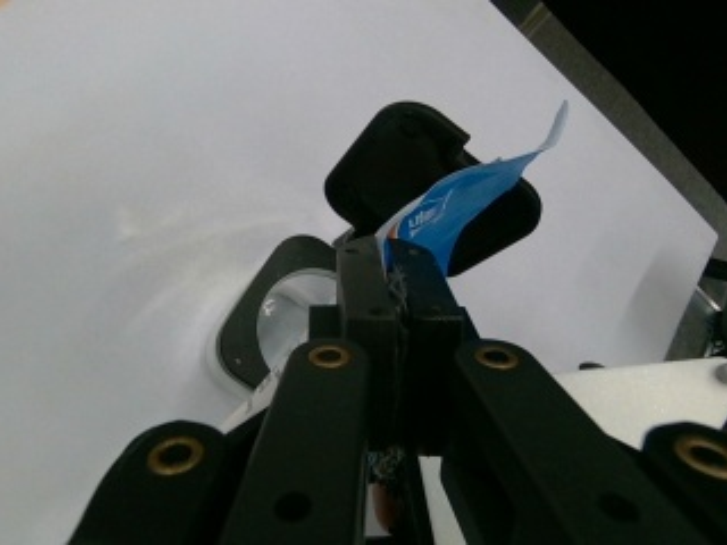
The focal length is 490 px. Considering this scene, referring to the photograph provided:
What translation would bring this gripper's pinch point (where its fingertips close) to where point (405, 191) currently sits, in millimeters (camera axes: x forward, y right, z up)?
(86, 14, 39)

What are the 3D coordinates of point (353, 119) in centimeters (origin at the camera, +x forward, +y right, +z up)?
(35.5, -0.8, 11.1)

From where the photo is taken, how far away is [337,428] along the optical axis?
6.1 centimetres

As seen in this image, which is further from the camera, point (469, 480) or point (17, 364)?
point (17, 364)

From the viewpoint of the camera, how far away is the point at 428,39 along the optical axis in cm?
40.5

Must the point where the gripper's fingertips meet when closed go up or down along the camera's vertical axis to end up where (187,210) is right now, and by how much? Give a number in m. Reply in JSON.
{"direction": "up", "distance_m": 0.044}

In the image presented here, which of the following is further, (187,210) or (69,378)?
(187,210)

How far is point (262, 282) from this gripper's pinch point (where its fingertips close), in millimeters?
113

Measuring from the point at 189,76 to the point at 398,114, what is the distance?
200 mm

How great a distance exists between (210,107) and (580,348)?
31.9cm

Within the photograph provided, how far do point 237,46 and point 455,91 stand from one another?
0.175 m

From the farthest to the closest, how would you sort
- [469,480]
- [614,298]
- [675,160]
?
[675,160] → [614,298] → [469,480]

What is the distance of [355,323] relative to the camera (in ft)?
0.275

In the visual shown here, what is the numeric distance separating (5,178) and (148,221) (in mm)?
78

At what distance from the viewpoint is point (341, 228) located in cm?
33.1

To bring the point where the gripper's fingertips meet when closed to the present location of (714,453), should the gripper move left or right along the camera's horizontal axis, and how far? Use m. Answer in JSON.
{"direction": "right", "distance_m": 0.040}

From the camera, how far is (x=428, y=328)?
8.5cm

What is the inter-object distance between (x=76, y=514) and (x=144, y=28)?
0.288m

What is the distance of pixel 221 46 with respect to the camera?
1.073ft

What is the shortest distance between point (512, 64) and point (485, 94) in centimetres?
4.9

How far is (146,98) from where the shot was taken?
0.297 m

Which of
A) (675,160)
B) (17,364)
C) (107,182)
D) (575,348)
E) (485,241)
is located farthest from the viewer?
(675,160)

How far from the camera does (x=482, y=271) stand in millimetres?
365

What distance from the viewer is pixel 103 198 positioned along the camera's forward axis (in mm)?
272

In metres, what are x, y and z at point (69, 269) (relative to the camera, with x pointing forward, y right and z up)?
(0.256, -0.160, 0.002)

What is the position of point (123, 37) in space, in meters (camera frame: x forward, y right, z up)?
(0.300, -0.152, 0.149)

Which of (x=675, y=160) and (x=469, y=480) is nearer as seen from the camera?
(x=469, y=480)
